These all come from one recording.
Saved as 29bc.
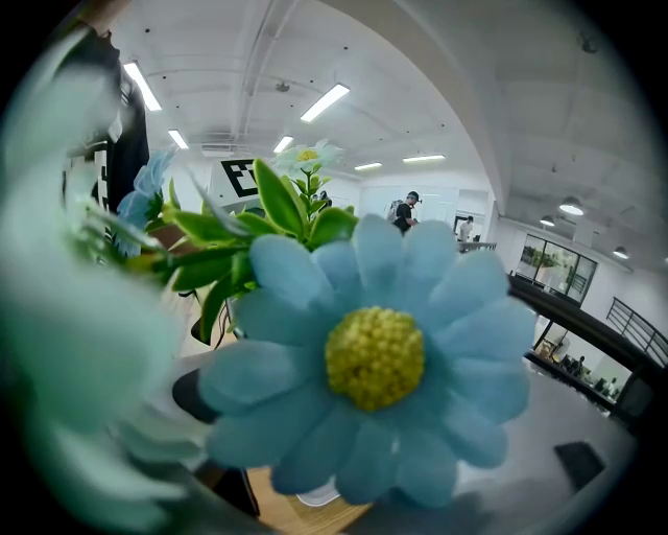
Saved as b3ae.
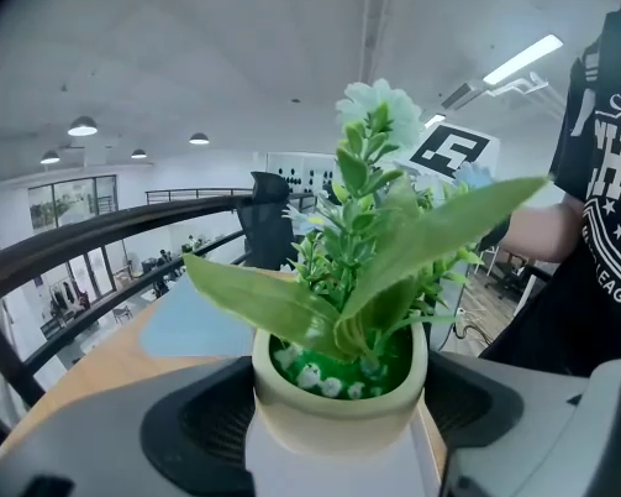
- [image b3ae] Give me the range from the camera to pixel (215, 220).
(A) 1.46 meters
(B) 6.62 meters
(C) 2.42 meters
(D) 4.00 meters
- B
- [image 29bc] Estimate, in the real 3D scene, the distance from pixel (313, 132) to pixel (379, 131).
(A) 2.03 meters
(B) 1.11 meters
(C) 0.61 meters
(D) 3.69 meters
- A
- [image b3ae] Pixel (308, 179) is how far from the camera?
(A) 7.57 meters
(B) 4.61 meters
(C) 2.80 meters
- A
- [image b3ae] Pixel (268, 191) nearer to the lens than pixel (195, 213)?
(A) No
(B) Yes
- A
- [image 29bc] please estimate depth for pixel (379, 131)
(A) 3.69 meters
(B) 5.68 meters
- A
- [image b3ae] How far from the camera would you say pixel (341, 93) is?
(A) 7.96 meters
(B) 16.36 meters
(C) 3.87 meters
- C
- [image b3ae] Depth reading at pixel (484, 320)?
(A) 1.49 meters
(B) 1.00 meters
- A
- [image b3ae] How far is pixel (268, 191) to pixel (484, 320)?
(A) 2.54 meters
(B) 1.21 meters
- A
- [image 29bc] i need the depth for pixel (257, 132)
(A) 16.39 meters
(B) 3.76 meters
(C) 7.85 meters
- B
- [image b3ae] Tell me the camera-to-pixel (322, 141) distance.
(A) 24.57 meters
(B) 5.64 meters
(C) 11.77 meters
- B
